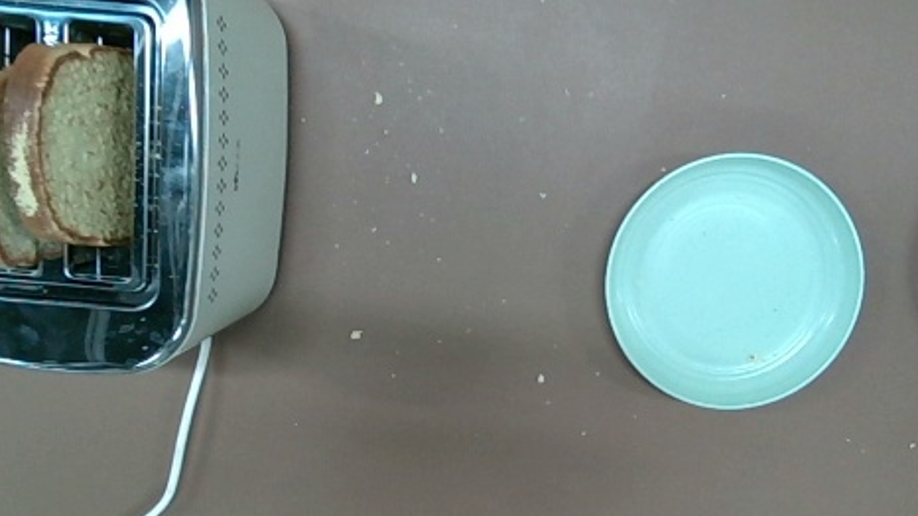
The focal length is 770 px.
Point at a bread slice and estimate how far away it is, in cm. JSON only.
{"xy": [69, 91], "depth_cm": 38.0}
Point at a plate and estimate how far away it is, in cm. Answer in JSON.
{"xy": [735, 268], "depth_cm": 59.7}
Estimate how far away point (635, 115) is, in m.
0.58
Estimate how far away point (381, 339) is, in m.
0.61
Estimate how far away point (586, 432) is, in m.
0.62
